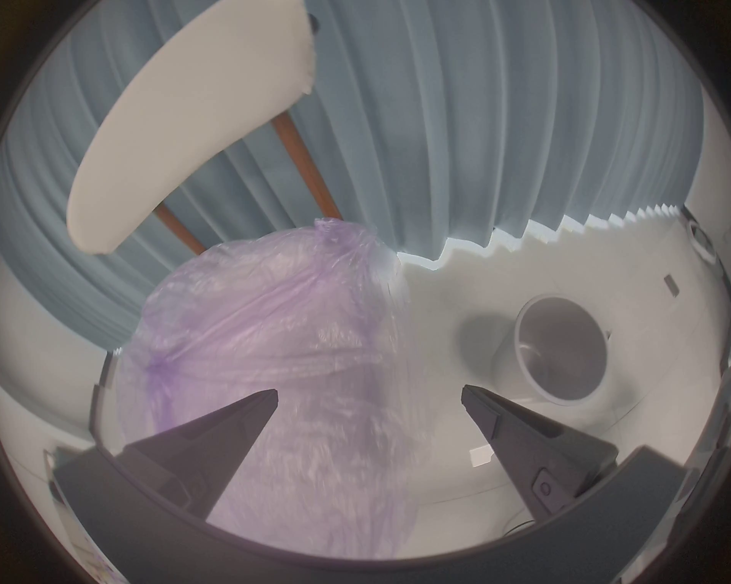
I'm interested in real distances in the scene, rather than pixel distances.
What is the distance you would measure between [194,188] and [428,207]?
0.637 metres

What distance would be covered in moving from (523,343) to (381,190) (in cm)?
60.9

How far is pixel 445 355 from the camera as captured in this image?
548 millimetres

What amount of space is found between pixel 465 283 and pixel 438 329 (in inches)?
7.83

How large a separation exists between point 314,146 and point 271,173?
0.114 m

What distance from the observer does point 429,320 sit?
62.3 centimetres

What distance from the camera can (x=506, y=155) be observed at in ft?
1.441

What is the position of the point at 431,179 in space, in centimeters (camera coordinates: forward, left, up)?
(45.3, -17.0, 29.0)

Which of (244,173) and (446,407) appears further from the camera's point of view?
(446,407)

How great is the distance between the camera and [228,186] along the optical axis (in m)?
0.384

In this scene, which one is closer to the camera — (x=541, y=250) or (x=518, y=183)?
(x=518, y=183)

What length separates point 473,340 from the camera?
1.783ft

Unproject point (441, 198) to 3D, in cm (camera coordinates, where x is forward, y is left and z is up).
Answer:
(51.1, -21.6, 26.5)

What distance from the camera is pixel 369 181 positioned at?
44.6 cm

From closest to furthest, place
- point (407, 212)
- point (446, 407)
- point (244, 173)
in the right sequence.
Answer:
point (244, 173)
point (446, 407)
point (407, 212)

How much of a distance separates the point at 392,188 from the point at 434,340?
18.63 inches

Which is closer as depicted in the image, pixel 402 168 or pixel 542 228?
pixel 402 168

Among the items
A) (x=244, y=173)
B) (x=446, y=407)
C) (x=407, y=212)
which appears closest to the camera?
(x=244, y=173)

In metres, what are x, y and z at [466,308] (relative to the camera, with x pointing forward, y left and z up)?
(0.606, -0.330, -0.052)

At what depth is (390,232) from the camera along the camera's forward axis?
637 millimetres

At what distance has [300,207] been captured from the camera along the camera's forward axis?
0.467m

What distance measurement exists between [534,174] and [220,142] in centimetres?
75.5

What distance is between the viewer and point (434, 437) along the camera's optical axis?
1.423ft
